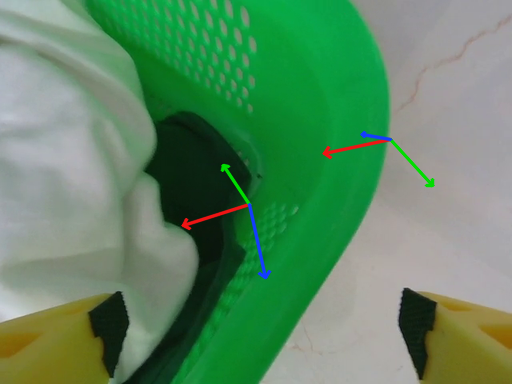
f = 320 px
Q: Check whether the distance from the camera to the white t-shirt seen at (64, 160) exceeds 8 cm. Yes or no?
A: yes
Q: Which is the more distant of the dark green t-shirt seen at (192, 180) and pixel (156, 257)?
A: the dark green t-shirt seen at (192, 180)
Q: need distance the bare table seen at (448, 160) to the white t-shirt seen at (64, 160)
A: 19.5 cm
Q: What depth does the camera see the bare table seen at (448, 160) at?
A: 18.1 cm
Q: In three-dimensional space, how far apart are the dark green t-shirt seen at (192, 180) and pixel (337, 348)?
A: 12.4 cm
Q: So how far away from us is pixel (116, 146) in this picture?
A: 13.0 cm
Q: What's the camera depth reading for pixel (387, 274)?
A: 17.6 cm
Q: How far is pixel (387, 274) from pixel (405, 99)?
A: 10.3 cm
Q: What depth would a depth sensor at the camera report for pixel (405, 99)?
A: 18.7 cm
